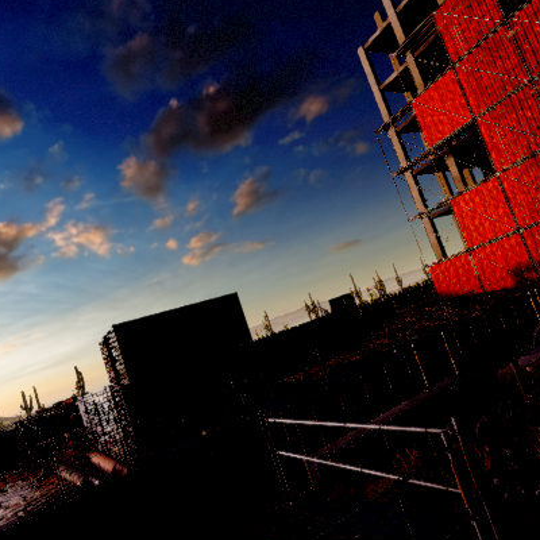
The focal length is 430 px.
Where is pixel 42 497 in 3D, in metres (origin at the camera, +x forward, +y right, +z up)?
(13.47, -7.02, -7.09)

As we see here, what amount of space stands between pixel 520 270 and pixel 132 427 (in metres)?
25.4

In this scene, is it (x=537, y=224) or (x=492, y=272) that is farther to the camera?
(x=492, y=272)

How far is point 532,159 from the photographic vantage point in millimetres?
26118

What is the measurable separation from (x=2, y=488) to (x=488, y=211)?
31.9m

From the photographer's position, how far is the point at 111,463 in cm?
1298

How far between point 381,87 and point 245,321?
87.1 feet

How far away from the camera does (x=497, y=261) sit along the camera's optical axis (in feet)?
95.8

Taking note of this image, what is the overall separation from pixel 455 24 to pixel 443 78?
323 cm

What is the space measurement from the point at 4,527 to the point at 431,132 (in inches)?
1277

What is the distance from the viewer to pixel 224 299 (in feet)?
70.8

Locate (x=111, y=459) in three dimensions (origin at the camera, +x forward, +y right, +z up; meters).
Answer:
(13.57, -4.93, -5.98)

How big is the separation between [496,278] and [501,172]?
721 centimetres

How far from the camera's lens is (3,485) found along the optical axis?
19947 mm

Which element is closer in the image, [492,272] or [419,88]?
[492,272]

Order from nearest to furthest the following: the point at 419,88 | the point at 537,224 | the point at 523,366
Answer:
the point at 523,366 < the point at 537,224 < the point at 419,88

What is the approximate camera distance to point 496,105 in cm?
2736

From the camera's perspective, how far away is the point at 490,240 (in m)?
29.4

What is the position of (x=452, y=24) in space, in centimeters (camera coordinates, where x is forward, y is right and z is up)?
(3080, 1309, 1733)

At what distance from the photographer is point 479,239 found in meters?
30.0

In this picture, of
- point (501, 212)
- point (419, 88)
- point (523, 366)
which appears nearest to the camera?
point (523, 366)

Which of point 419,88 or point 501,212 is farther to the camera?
point 419,88

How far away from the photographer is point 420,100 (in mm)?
31929
